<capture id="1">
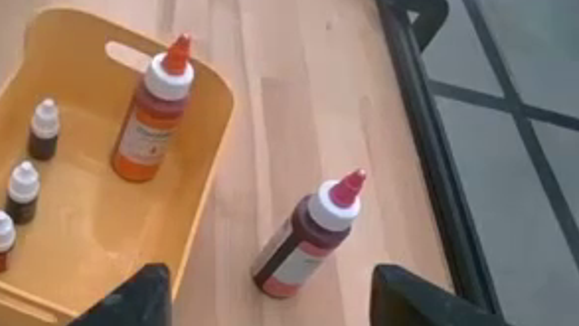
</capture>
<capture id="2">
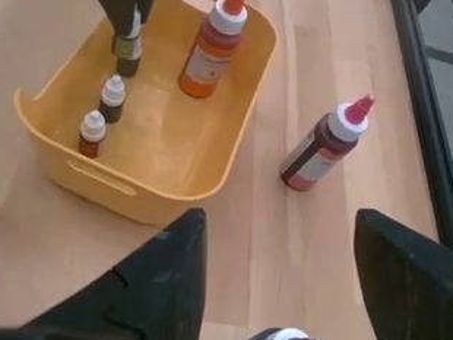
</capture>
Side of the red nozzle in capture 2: right.
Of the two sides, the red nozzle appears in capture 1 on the left.
